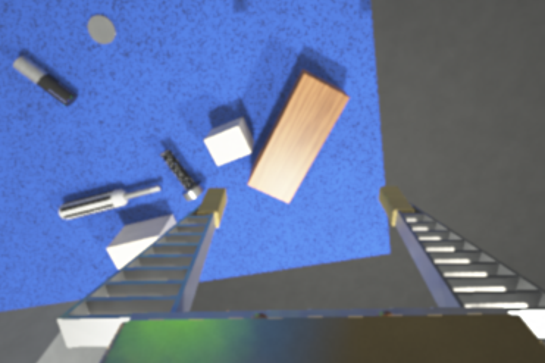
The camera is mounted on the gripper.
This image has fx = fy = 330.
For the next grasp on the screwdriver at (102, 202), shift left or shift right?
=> Left.
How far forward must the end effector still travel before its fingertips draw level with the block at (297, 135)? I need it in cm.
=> 11.8 centimeters.
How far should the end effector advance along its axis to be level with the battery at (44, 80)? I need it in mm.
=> 141 millimeters.
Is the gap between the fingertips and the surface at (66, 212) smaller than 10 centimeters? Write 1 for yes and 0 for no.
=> 0
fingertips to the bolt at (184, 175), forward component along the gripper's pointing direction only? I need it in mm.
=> 138 millimeters.
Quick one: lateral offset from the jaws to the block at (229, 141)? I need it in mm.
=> 57 millimeters left.
